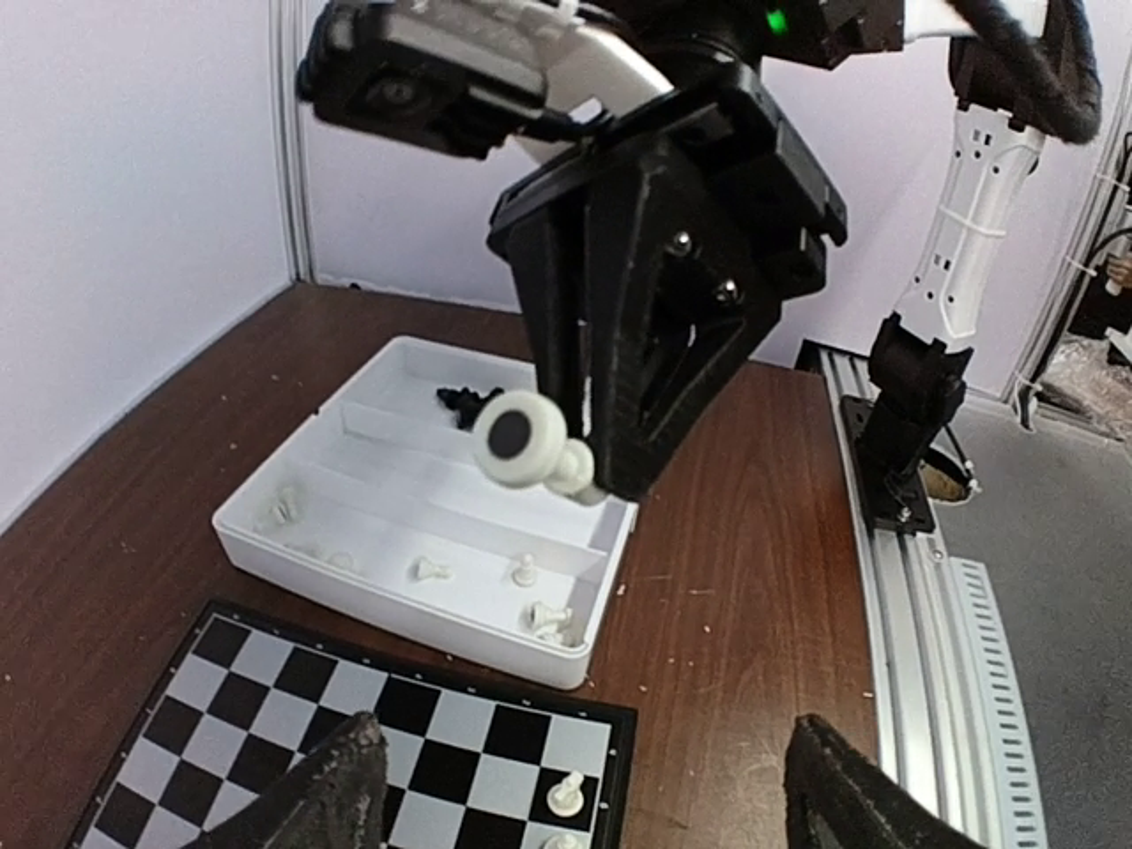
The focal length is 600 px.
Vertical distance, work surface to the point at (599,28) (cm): 32.6
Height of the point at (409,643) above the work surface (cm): 0.0
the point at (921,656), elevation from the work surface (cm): 0.0
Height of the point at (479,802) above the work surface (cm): 1.7
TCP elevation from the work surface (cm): 22.3
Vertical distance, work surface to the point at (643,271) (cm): 27.1
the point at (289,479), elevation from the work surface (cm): 1.7
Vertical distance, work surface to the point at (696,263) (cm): 27.0
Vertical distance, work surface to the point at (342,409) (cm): 2.7
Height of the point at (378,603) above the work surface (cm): 2.7
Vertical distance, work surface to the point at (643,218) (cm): 28.2
